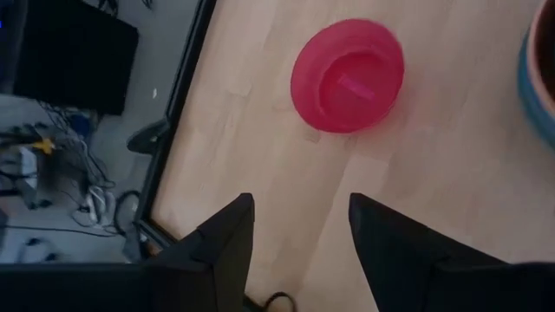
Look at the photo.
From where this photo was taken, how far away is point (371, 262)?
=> approximately 3.5 in
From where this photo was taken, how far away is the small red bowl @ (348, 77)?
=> approximately 12.7 in
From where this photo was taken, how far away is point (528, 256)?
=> approximately 9.1 in
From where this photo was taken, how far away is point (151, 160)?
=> approximately 19.3 in
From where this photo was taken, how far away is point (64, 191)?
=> approximately 90.5 in
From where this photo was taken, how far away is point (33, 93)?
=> approximately 61.0 in
